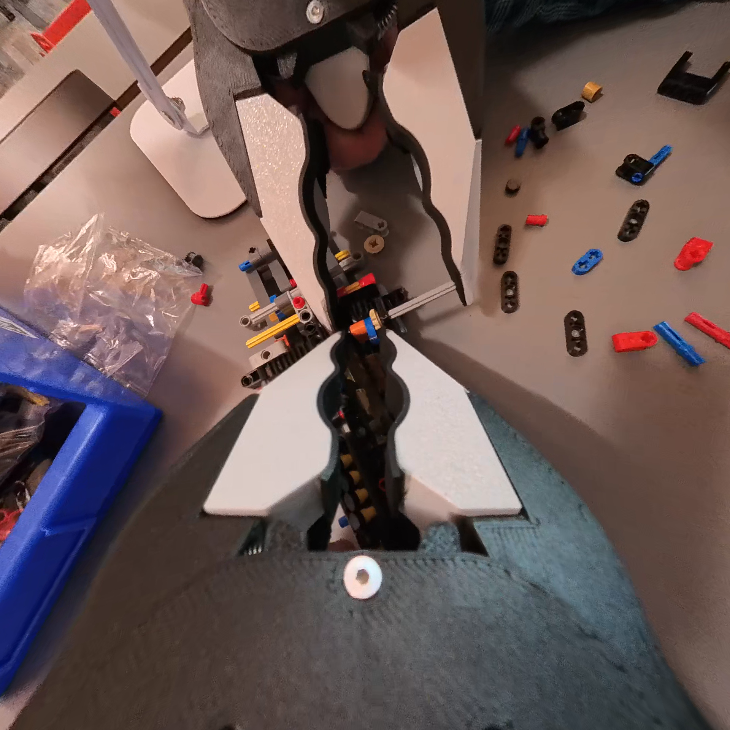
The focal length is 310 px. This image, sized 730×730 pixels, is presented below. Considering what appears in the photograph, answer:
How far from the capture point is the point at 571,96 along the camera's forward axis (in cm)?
18.8

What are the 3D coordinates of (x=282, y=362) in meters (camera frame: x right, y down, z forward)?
(-0.045, -0.002, 0.166)

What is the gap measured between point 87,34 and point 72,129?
0.450ft

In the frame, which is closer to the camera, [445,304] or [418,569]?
[418,569]

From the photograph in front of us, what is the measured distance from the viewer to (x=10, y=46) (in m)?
2.013

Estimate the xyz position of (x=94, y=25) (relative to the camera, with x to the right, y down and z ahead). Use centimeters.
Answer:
(-29.5, -37.1, 33.5)

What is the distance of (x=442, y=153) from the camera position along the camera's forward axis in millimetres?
115

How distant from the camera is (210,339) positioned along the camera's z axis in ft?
0.672

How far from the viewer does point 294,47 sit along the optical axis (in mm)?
108

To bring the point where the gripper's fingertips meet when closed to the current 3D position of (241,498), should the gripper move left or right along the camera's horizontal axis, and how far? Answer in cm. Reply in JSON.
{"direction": "left", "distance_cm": 2.6}

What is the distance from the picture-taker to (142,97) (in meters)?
0.285

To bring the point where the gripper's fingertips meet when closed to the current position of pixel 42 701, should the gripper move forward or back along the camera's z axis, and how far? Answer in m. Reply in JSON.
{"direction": "back", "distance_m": 0.111}

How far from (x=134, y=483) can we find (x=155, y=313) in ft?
0.368

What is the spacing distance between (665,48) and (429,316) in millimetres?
214

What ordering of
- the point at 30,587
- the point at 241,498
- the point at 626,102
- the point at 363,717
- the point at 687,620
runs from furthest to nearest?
the point at 626,102, the point at 30,587, the point at 687,620, the point at 241,498, the point at 363,717

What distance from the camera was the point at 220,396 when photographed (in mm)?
193

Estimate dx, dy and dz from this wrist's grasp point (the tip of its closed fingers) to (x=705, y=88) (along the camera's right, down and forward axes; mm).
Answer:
(182, -133, 12)

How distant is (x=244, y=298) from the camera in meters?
0.207

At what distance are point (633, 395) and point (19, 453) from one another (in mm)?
301

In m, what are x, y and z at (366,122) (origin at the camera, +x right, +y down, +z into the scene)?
(0.001, -0.115, 0.145)

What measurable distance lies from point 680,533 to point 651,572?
21 mm

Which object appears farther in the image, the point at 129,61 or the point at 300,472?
the point at 129,61

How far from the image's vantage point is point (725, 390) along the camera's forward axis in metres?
0.138

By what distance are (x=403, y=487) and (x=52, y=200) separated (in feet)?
1.306

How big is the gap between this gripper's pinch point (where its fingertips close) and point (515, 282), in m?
0.087

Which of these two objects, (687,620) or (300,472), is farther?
(687,620)

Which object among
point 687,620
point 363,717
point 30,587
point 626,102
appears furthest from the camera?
point 626,102
